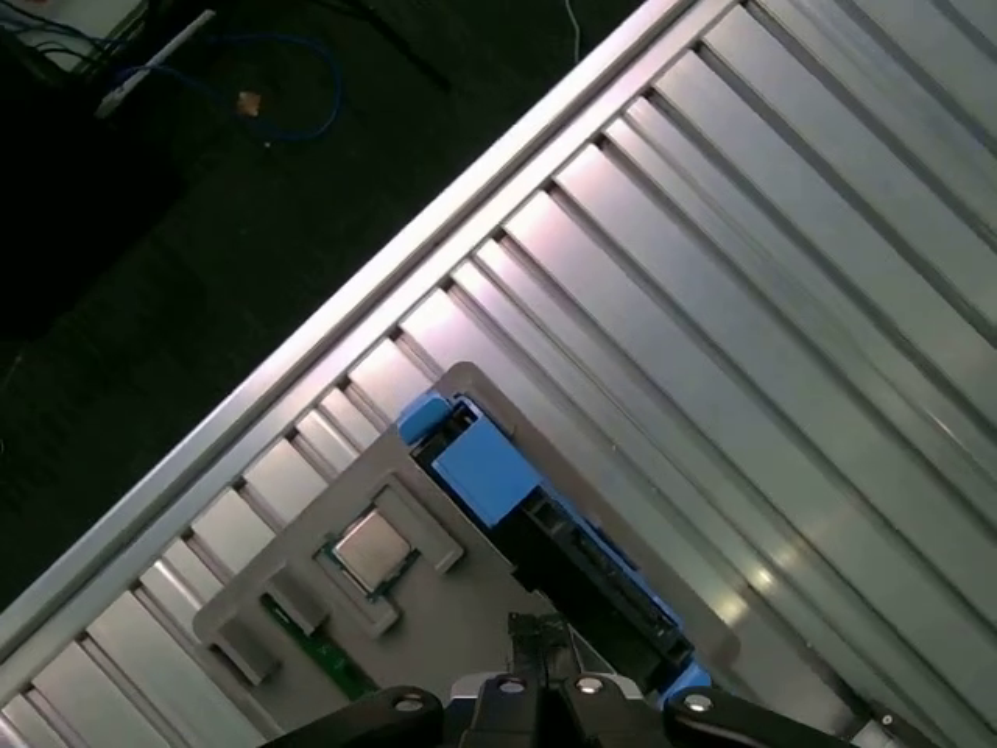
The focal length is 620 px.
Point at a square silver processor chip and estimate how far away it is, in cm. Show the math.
Pixel: (371, 552)
Edge pixels: (350, 529), (394, 573)
Size in the image = √((394 − 350)² + (573 − 529)²) = 62 px
True size ≈ 3.2 cm
Depth = focal length × true size / size in the image = 620 × 3.2 / 62 = 32.0 cm
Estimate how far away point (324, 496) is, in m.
0.327
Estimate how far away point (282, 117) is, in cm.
119.0
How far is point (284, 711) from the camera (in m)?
0.320
